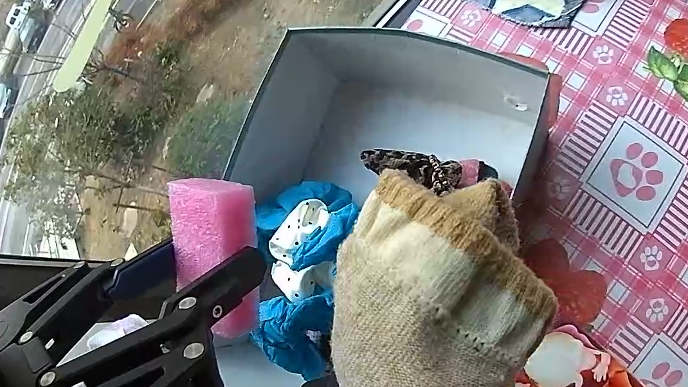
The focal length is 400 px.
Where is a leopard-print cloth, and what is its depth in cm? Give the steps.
Position in the image: (435, 175)
Opposite edges: (360, 156), (459, 181)
Span in the image = √((459 - 360)² + (181 - 156)²) = 102 px
True span ≈ 6.8 cm
Depth = focal length × true span / span in the image = 400 × 6.8 / 102 = 26.7 cm
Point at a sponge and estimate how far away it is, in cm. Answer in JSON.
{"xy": [210, 213], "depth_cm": 15.5}
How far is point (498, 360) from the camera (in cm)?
7.5
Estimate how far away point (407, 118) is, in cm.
33.2
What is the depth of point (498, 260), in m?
0.074
